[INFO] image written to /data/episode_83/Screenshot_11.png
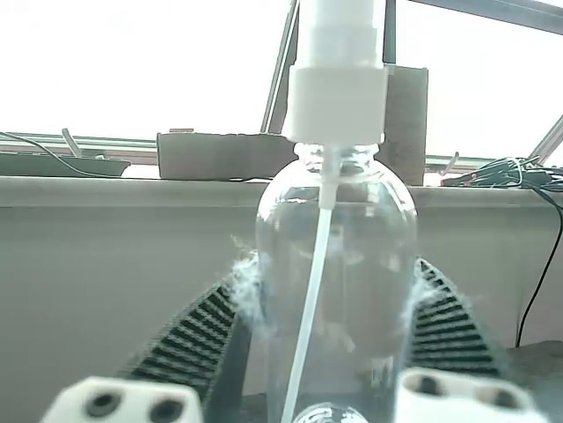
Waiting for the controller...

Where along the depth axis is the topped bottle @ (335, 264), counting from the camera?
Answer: ~10.5 centimeters
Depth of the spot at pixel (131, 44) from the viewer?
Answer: ~77.2 centimeters
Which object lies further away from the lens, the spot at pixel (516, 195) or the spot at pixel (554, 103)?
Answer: the spot at pixel (554, 103)
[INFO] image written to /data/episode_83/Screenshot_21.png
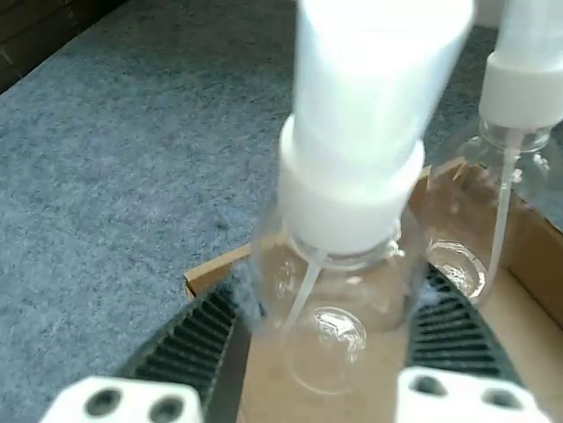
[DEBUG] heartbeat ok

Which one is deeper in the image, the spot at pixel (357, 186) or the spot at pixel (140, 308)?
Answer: the spot at pixel (140, 308)
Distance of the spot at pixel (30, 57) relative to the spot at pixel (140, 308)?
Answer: ~31.7 centimeters
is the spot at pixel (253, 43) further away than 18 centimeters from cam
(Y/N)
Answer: Y
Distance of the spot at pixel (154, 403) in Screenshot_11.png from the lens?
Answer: ~7.7 centimeters
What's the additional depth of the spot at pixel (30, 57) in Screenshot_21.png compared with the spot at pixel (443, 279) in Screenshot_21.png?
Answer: ~28.5 centimeters
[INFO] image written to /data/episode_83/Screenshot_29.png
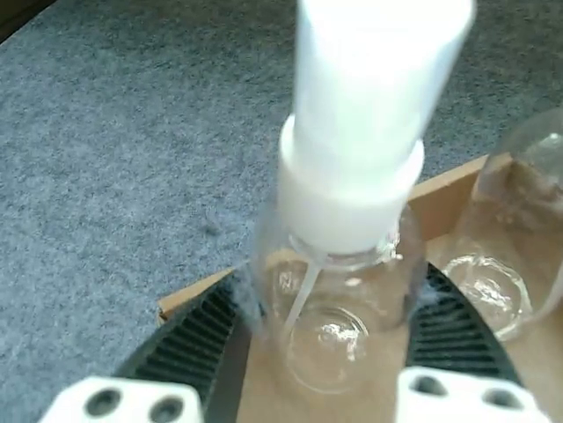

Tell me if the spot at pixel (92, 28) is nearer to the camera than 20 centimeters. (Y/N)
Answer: N
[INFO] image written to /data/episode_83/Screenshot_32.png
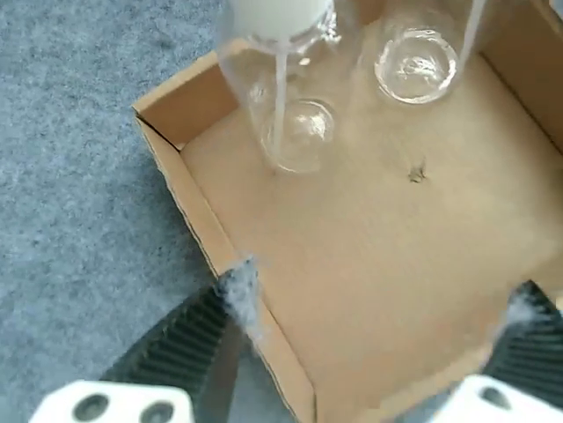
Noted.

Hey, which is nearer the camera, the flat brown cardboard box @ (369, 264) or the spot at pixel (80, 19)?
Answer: the flat brown cardboard box @ (369, 264)
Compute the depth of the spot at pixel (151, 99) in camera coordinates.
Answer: ~15.8 centimeters
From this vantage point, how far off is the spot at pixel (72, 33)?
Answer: ~21.6 centimeters
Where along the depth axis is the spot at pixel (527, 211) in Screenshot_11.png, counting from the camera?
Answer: ~65.1 centimeters
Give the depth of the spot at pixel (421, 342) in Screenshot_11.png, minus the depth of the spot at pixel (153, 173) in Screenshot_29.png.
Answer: -13.9 centimeters
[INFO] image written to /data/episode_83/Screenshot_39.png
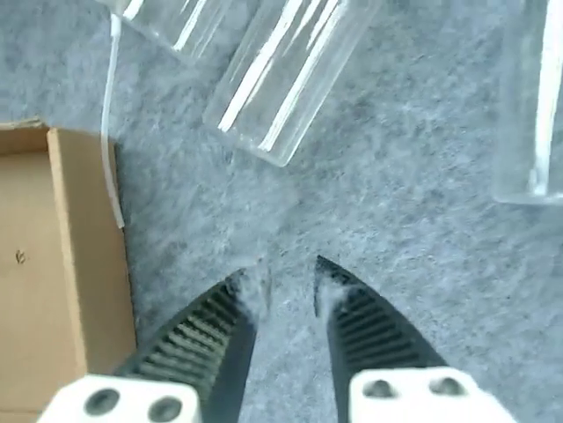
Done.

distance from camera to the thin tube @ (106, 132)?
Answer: ~20.6 centimeters
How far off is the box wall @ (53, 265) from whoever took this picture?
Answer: ~21.9 centimeters
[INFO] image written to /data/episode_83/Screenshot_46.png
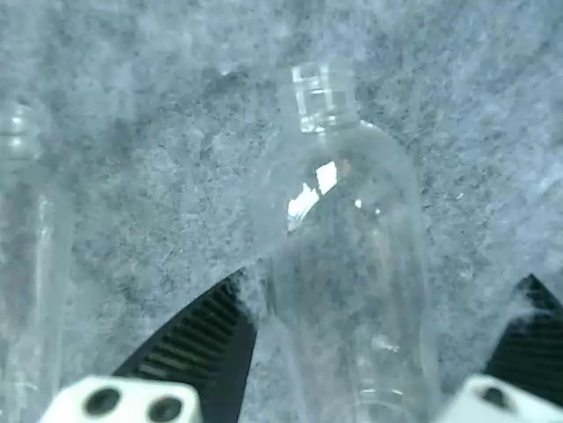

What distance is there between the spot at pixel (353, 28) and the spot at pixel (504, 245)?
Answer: ~7.6 centimeters
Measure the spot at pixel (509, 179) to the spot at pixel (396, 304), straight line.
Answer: ~4.8 centimeters
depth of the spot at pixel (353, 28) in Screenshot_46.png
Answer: ~10.6 centimeters
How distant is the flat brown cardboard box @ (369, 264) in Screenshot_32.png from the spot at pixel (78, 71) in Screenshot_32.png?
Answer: ~18.0 centimeters
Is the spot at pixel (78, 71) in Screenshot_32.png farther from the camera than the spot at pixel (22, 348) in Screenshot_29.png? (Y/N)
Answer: Y
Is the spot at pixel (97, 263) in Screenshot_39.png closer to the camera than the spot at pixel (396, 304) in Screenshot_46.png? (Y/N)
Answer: N
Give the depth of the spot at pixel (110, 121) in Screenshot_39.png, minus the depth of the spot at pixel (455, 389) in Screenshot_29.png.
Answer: 13.3 centimeters
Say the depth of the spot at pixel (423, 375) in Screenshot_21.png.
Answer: ~7.9 centimeters
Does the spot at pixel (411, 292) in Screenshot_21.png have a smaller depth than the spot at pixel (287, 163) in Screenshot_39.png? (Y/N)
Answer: Y
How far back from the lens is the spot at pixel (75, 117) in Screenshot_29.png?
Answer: ~26.9 centimeters
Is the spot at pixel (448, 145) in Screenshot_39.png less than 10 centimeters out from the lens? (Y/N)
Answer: N
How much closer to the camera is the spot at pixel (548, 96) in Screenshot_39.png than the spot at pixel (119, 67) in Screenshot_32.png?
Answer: 4.6 centimeters
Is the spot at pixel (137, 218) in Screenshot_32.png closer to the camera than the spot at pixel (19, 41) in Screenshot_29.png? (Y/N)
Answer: Y
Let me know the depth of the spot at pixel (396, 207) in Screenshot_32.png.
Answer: ~17.5 centimeters
